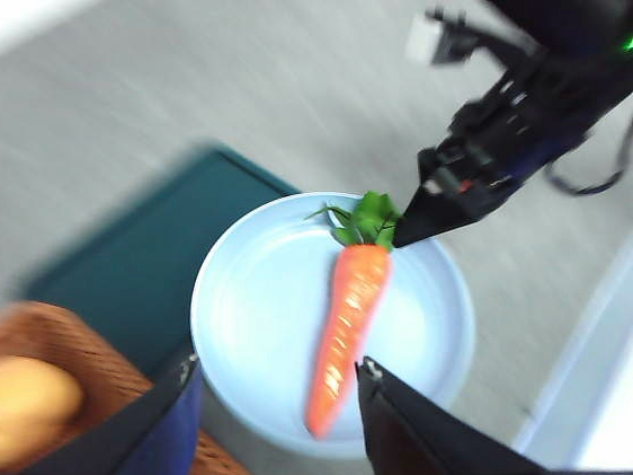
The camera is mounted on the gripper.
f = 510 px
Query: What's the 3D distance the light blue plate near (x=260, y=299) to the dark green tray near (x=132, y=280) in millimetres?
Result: 155
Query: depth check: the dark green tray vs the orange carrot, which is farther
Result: dark green tray
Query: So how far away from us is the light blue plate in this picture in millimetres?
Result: 386
